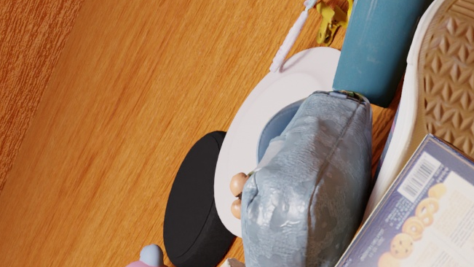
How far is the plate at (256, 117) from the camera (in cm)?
76.9
